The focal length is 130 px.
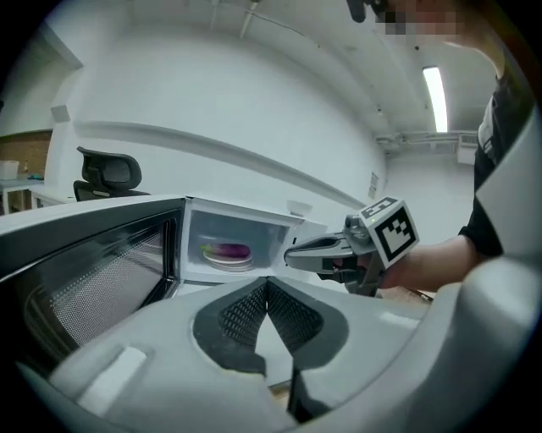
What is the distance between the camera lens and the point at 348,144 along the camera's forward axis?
5.807 feet

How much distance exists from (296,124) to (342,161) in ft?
3.130

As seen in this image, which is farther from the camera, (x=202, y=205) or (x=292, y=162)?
(x=292, y=162)

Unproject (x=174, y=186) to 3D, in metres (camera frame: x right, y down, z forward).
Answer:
(-0.961, -0.292, 1.126)

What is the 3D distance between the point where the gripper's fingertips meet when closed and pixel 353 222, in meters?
0.151

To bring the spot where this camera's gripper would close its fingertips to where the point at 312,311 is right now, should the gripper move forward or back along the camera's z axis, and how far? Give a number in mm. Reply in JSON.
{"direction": "back", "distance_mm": 54}

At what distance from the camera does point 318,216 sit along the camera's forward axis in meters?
1.899

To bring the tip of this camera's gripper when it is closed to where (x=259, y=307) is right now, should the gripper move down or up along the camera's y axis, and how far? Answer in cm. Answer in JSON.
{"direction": "down", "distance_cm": 1.9}

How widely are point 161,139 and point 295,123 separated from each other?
4.972 ft

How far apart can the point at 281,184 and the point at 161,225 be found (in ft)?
4.786

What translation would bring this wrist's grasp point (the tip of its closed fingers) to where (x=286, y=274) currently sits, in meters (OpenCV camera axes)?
(0.053, 0.152, 0.303)

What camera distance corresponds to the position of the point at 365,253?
0.424 feet

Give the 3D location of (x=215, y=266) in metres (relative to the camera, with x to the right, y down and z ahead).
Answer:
(-0.167, 0.164, 0.370)

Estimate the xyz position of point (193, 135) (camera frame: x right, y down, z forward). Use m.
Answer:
(-0.722, -0.763, 1.011)

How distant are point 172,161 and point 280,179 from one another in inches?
48.23

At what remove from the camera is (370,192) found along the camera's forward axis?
7.550 feet

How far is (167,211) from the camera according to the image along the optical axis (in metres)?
0.191

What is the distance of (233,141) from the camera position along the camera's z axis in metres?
1.143

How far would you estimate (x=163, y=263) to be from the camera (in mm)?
222

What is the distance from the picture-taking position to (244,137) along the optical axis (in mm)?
1171

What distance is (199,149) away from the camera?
113.6 centimetres

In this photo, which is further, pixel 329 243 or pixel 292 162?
pixel 292 162

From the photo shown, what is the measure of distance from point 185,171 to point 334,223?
2310 millimetres

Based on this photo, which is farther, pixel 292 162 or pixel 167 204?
pixel 292 162

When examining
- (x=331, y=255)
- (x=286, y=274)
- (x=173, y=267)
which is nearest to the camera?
(x=331, y=255)

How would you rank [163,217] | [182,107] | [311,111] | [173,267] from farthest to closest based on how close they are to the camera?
1. [311,111]
2. [182,107]
3. [173,267]
4. [163,217]

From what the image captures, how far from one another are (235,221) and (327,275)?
19.78 inches
